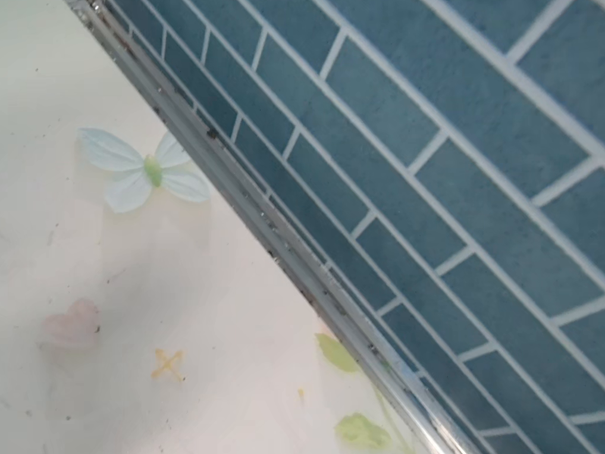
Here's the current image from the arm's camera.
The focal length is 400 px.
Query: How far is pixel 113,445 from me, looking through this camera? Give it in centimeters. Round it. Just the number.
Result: 21
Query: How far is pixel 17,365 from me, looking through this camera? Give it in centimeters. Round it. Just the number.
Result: 21
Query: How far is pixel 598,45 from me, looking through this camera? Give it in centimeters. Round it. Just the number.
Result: 23
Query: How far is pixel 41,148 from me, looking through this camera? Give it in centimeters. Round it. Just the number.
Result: 30
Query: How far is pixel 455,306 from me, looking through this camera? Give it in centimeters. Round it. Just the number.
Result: 33
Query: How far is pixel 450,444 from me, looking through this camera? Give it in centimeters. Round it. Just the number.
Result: 35
